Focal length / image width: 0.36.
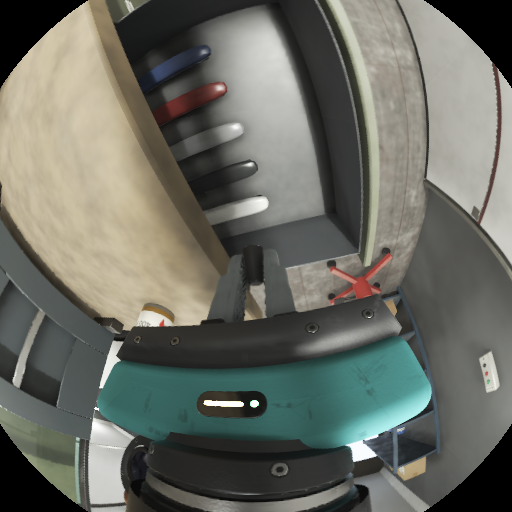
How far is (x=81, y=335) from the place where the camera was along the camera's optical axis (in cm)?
28.2

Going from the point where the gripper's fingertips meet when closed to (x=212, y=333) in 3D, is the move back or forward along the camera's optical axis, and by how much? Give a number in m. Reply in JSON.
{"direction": "back", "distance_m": 0.090}

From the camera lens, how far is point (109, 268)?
0.729ft

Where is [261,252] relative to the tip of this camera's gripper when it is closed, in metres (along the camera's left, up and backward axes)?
(-0.005, 0.008, 0.009)

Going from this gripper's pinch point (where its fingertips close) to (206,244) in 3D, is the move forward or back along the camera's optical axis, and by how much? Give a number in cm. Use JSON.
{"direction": "forward", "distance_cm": 4.0}

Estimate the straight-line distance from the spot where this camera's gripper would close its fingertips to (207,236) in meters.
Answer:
0.075

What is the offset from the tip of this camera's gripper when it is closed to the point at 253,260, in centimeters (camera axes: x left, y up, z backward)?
(0.1, 0.2, 1.5)

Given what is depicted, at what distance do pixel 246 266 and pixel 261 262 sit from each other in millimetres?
12

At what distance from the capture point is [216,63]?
183 mm

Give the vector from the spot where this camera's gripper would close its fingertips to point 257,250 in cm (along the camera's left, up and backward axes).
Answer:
(-0.2, 0.9, 1.1)

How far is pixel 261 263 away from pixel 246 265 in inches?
0.45

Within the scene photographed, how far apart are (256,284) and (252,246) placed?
0.096 ft

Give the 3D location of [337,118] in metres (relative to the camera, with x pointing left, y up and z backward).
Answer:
(-0.115, 0.194, -0.192)

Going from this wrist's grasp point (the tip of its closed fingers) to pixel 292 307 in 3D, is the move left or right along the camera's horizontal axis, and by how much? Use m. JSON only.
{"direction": "right", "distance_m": 0.018}

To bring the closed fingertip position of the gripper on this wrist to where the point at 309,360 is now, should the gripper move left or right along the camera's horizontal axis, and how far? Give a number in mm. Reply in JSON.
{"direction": "right", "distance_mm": 16}

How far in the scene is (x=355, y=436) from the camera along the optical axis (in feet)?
0.076

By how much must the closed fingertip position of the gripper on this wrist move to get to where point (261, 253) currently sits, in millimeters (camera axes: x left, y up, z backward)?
(-5, 7, 10)

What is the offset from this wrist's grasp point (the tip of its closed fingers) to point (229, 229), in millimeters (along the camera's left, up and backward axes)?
(63, 69, -284)

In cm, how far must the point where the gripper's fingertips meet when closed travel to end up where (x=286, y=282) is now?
5.4

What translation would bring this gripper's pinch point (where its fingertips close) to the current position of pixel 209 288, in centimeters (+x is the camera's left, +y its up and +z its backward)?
(6.1, -3.8, -8.6)
